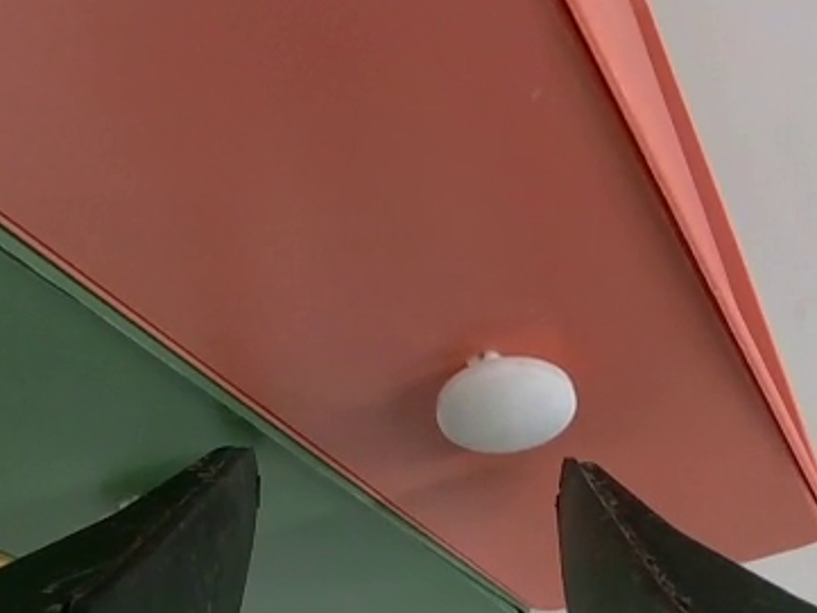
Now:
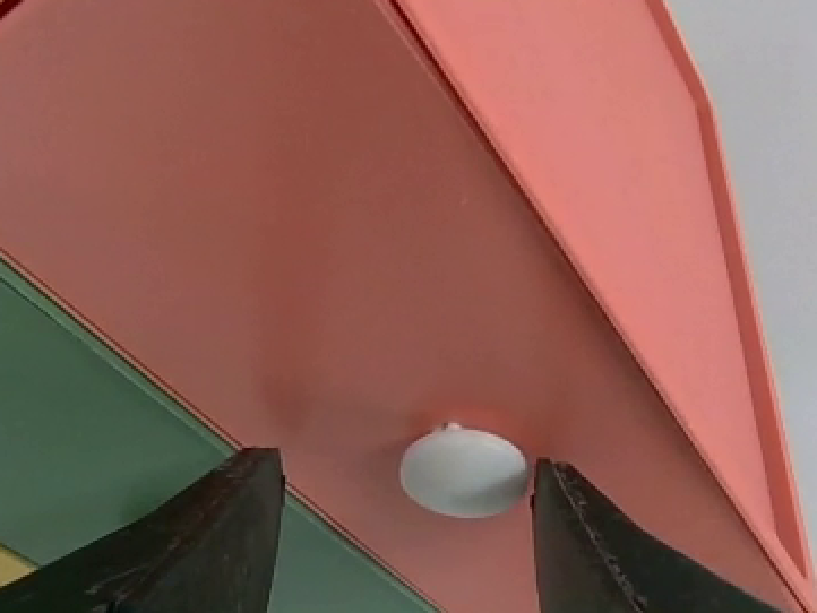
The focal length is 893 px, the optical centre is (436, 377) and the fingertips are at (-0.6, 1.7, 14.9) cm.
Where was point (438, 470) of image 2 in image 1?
[479, 405]
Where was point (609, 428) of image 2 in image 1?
[662, 354]
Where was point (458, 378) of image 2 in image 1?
[502, 303]
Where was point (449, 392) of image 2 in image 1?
[489, 319]
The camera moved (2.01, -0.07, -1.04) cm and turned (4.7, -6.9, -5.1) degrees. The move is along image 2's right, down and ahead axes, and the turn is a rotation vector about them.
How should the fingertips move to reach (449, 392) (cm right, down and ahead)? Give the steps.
In image 1: (489, 319)
Lens distortion: small
Corrected for the turn = (489, 319) rotated by (-4.7, 6.9, 5.1) degrees = (600, 402)
Parallax in x = 600 − 449 = 151 px
Pixels from centre = 600 − 436 = 164 px
Depth = (focal length × move right − pixels from centre × move ahead) / parallax = (893 × 2.01 − 164 × (-1.04)) / 151 = (1794.93 − (-170.56)) / 151 = 1965.49 / 151 = 13.0 cm
Right of the camera = (x − centre x) × depth / focal length = (449 − 436) × 13.0 / 893 = 0.2 cm
Down from the camera = (y − centre y) × depth / focal length = (392 − 377) × 13.0 / 893 = 0.2 cm
From the fingertips = (right, down, depth) − fingertips = (0.2, 0.2, 13.0) − (-0.6, 1.7, 14.9) = (0.8, -1.5, -1.9) cm
Between the fingers? no
